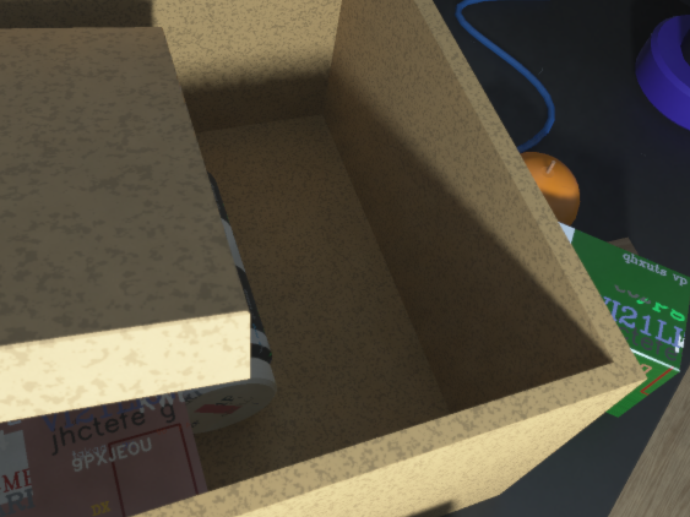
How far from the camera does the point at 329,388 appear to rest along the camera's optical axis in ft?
1.374

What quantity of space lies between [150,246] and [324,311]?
0.219 meters

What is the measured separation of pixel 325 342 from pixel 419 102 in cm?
15.4

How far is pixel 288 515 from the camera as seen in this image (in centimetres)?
24.1

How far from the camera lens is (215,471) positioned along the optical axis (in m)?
0.386

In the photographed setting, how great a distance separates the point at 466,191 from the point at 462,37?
0.306m

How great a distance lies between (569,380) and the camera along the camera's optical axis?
255 millimetres

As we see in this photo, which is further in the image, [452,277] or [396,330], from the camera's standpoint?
[396,330]

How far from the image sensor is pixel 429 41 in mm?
347

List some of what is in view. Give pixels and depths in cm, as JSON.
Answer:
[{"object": "box", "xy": [38, 229], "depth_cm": 23.7}]

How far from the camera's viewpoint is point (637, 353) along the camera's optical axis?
0.379 meters

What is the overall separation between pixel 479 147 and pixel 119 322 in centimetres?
18.3

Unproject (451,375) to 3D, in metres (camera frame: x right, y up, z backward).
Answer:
(0.061, -0.067, -0.407)

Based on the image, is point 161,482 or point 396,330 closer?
point 161,482

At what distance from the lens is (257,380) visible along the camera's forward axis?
14.02 inches

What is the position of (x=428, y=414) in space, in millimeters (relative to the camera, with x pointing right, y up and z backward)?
(49, -91, -419)

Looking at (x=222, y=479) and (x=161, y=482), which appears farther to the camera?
(x=222, y=479)

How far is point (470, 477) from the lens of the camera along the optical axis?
0.310 metres
